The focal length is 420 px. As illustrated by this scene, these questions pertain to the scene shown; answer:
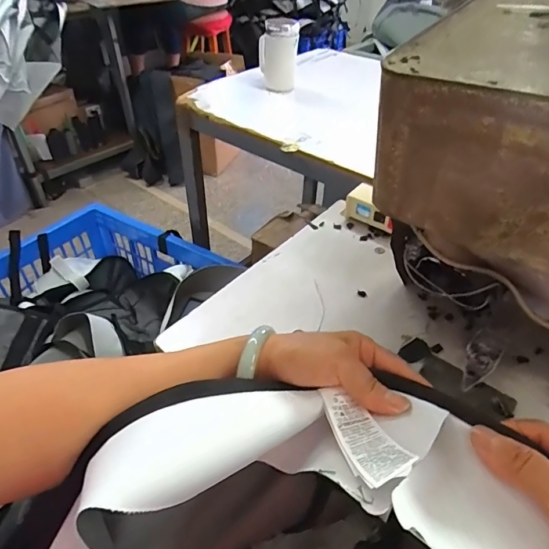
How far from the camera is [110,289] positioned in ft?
3.934

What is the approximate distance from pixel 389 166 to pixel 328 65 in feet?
3.576

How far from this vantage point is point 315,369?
0.300 m

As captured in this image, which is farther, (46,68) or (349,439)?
(46,68)

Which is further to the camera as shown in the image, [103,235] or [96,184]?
[96,184]

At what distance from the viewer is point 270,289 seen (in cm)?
57.6

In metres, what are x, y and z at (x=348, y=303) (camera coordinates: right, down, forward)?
(0.096, 0.037, 0.545)

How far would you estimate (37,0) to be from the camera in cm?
158.7

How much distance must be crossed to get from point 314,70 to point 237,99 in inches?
13.13

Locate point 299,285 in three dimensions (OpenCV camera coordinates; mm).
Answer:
(35, 16, 576)

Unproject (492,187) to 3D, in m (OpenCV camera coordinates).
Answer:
(0.127, -0.050, 0.244)

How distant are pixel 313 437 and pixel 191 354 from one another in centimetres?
10.9

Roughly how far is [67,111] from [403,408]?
211.8 centimetres

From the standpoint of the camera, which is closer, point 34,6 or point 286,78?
point 286,78

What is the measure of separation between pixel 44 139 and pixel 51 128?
0.073 m

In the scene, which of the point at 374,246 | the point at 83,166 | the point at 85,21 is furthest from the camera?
the point at 83,166

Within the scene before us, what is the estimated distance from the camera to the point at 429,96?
239mm

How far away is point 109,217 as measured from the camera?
3.830 ft

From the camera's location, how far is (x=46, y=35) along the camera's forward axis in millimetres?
1474

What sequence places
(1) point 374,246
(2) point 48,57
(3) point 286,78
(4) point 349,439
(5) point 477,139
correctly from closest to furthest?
(5) point 477,139, (4) point 349,439, (1) point 374,246, (3) point 286,78, (2) point 48,57

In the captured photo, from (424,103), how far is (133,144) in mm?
2020

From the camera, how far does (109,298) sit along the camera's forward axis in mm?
1167

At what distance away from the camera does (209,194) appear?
2.215 metres
